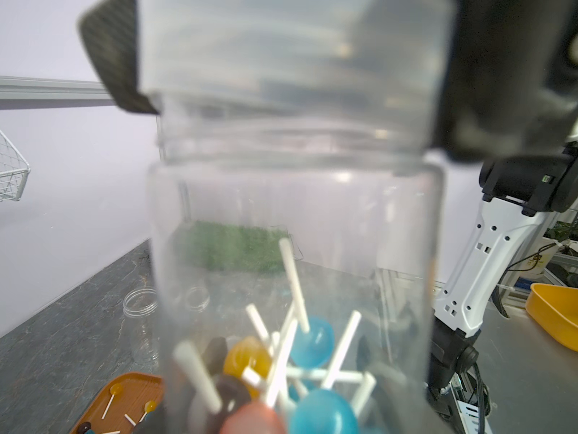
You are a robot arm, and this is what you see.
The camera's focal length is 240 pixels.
Going straight from the surface at (x=149, y=279) to the surface at (x=441, y=342) covers 63 centimetres.
From the viewpoint, the surface at (x=542, y=279) is farther than the surface at (x=27, y=189) by approximately 34 centimetres.
The estimated distance from the surface at (x=27, y=189) to the surface at (x=69, y=359) is 31 centimetres.
Measured in 3D, the distance from the surface at (x=542, y=279) to the surface at (x=548, y=416) is 54 centimetres.
